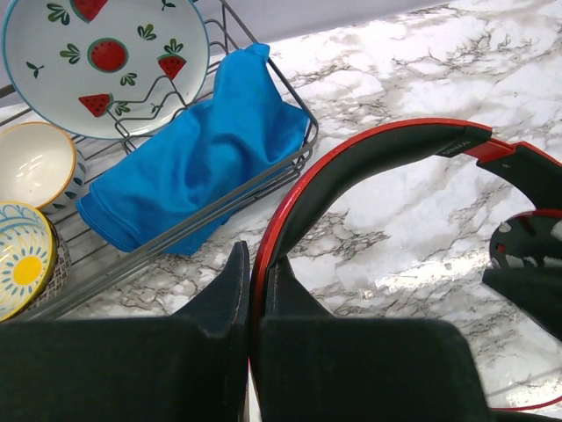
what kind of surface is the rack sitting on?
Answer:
It's on a white surface with a grey marble pattern.
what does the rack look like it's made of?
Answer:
The rack looks like it's made of metal wire.
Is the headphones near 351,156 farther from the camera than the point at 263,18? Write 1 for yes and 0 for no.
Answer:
0
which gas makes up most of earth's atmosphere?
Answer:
Nitrogen
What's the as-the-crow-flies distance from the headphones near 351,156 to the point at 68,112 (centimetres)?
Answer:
~38.6 centimetres
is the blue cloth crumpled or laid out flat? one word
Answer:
Crumpled
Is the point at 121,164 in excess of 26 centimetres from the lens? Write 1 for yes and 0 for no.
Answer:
1
